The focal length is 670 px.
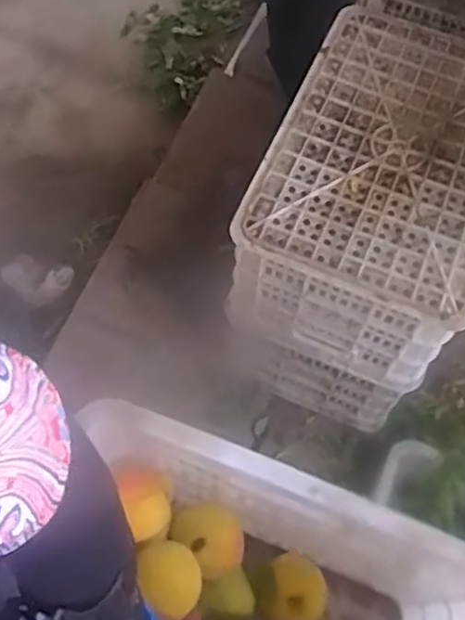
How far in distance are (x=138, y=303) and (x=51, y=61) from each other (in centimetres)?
97.3

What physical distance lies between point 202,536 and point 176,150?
1.15 m

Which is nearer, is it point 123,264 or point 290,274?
point 290,274

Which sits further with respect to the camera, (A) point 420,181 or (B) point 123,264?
(B) point 123,264

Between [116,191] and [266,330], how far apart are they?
0.74 metres

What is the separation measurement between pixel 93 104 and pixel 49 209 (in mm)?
402

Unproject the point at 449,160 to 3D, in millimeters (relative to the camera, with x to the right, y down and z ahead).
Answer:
(319, -220, 953)

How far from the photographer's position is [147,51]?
6.408 feet

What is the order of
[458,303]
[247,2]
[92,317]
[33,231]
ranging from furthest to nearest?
[247,2] > [33,231] > [92,317] > [458,303]

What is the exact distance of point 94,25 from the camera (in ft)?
6.63

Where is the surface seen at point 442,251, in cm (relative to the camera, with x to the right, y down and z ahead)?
(28.9, -8.2, 90.5)

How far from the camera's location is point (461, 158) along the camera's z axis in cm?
95.4

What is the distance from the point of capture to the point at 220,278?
4.784ft

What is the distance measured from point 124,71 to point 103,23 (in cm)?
23.0

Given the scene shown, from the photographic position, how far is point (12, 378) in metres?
0.29

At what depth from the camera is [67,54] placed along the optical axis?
201.3 cm

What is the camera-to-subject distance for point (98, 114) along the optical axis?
6.148ft

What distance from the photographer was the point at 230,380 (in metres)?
1.35

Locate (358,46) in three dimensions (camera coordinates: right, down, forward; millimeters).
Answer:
(200, -417, 1023)

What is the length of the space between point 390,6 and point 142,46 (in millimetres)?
1085

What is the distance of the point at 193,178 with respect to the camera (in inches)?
61.35

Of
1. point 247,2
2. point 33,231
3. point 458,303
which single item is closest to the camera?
point 458,303

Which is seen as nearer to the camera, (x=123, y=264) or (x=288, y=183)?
(x=288, y=183)
